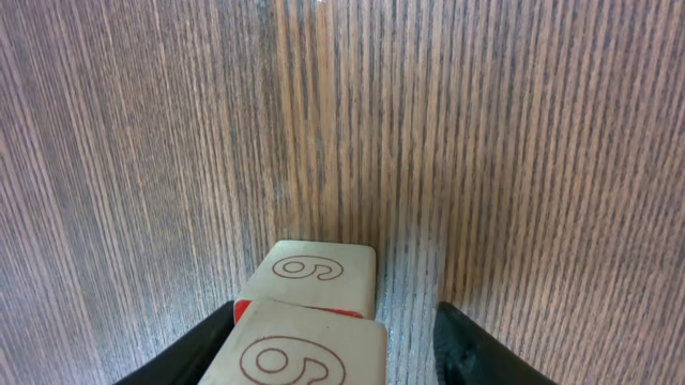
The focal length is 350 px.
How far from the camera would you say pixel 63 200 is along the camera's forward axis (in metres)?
0.112

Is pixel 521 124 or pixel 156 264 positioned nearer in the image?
pixel 521 124

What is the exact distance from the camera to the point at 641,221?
86mm

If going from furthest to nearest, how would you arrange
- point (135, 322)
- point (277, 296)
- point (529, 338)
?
point (135, 322), point (529, 338), point (277, 296)

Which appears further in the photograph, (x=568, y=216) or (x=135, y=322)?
(x=135, y=322)

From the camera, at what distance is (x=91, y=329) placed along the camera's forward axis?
0.128 m

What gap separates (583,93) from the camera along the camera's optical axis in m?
0.079

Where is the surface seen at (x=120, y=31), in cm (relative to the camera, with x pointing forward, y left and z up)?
(9.1, 5.8, 4.3)

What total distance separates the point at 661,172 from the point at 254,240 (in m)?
0.107

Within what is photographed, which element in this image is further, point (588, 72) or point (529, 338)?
point (529, 338)

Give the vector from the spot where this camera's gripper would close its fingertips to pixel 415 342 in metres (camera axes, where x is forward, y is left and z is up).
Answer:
(0.013, -0.024, -0.012)

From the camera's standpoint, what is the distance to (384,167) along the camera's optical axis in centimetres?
9.2

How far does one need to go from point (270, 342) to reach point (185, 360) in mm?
15

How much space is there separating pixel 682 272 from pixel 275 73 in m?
0.116

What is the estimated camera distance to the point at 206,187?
10.2 cm

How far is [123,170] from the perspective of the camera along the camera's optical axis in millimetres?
105

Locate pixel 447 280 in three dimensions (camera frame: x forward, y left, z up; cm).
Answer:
(9.9, -3.1, -2.6)

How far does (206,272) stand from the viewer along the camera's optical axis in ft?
0.366

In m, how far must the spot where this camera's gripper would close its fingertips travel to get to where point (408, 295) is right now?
0.022

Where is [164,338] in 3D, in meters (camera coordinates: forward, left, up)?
(0.124, 0.063, -0.053)

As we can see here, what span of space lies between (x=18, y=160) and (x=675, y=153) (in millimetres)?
183

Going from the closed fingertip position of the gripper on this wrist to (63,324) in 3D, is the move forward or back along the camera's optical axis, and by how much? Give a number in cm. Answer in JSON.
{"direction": "forward", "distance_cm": 3.5}

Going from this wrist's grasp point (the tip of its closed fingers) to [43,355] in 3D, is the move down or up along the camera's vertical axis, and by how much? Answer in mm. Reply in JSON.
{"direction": "down", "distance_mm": 31}

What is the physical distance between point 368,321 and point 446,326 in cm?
2.4

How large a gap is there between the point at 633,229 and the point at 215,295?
121mm

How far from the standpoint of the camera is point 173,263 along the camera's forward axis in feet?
0.369

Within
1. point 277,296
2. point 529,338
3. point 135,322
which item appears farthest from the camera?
point 135,322
